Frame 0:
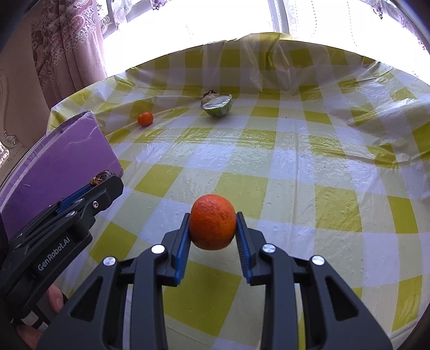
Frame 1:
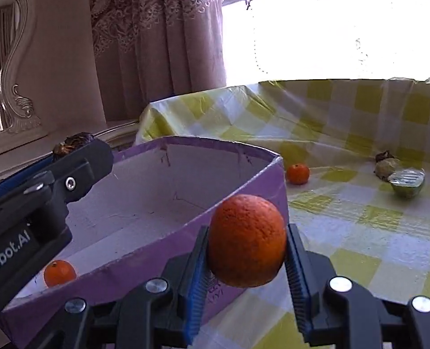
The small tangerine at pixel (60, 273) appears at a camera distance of 29.4 centimetres.
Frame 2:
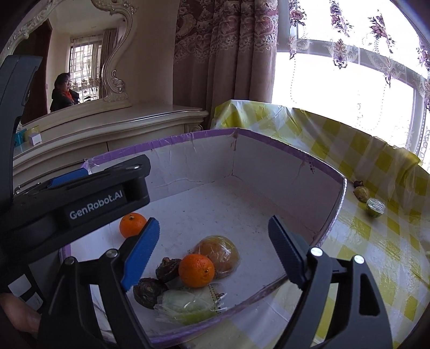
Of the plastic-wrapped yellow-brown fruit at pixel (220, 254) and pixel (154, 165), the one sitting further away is pixel (154, 165).
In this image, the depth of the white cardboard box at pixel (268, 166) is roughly 30.8 centimetres.
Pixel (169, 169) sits 30.2 centimetres from the camera.
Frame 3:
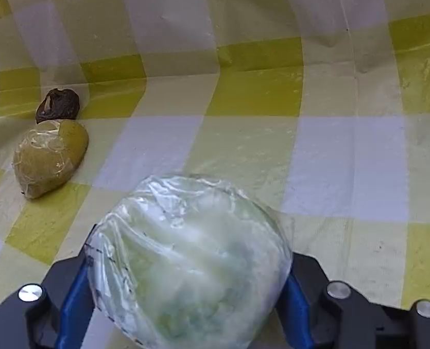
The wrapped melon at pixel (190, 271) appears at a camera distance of 8.7 centimetres.
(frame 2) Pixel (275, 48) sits 40.7 centimetres from the camera.
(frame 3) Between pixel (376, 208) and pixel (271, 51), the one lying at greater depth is pixel (271, 51).
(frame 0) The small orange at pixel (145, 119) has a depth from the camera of 37.1 centimetres.
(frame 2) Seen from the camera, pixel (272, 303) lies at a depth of 14.8 centimetres.
